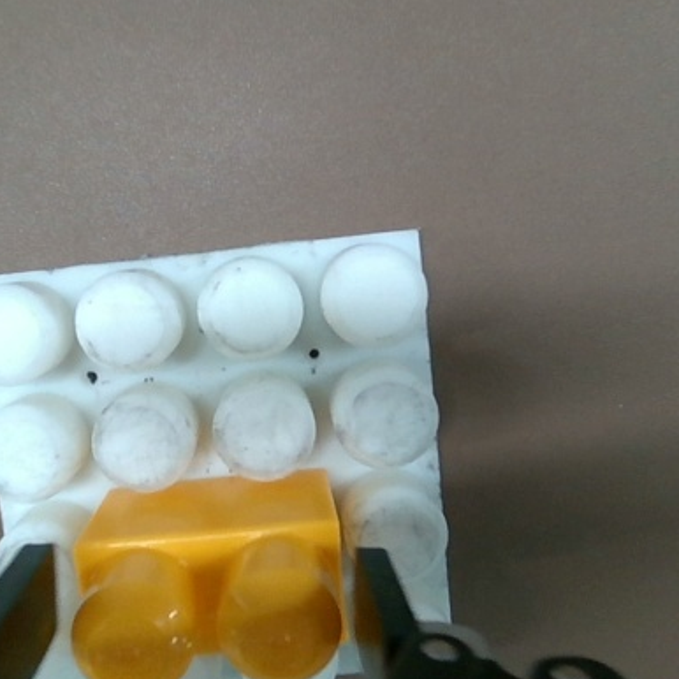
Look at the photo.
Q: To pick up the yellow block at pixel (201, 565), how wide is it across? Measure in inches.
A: Just about 2.2 in.
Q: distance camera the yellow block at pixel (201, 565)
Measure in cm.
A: The camera is 15.3 cm from the yellow block at pixel (201, 565).
